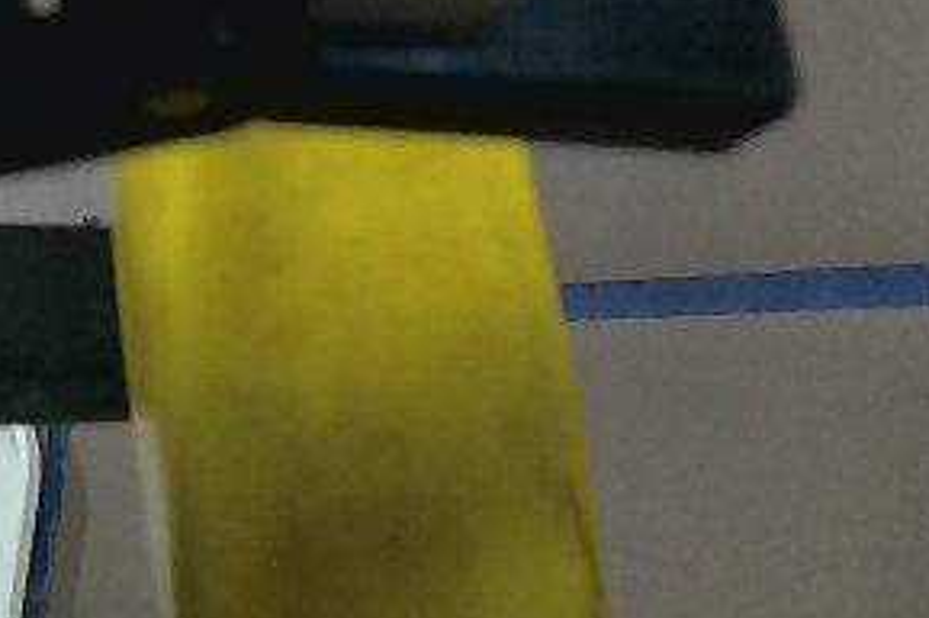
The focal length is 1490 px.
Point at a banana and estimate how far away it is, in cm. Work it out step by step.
Position in the image: (355, 391)
Edges: (172, 599), (595, 543)
Size in pixels = √((595 - 172)² + (599 - 543)²) = 427 px
Real size ≈ 3.4 cm
Distance = focal length × real size / size in pixels = 1490 × 3.4 / 427 = 11.9 cm
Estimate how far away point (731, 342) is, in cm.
35.6
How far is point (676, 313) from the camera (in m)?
0.36
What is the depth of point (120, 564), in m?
0.44
